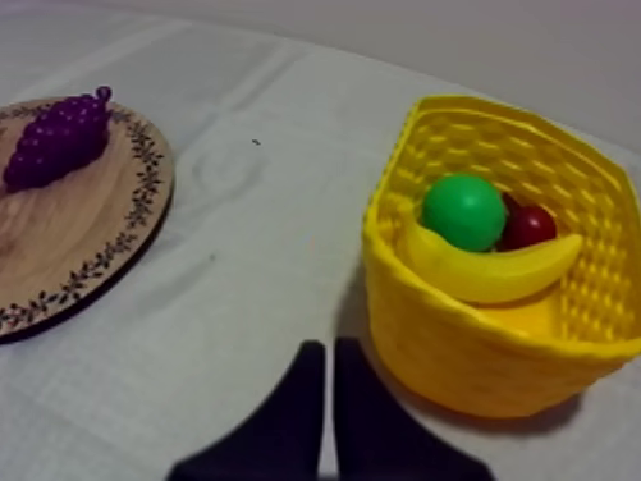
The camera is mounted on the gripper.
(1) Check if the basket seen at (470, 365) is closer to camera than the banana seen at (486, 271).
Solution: yes
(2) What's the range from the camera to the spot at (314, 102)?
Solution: 53.1 cm
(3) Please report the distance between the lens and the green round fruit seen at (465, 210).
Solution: 34.7 cm
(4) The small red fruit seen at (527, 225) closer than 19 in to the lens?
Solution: yes
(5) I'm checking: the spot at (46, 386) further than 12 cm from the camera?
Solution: yes
